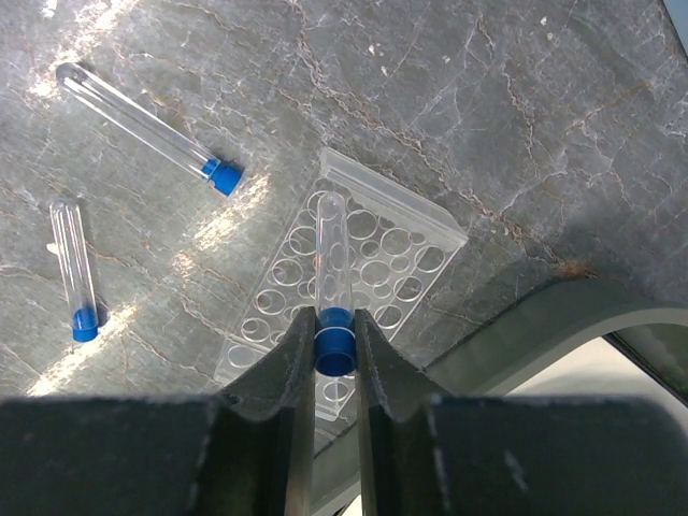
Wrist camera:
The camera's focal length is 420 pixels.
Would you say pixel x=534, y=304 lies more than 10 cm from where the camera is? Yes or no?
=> yes
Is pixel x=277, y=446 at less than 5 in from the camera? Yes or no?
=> yes
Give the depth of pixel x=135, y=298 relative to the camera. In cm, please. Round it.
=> 24
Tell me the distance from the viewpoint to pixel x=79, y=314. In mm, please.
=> 235
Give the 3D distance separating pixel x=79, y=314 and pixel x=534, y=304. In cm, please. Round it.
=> 26
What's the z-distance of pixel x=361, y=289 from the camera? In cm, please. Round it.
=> 24
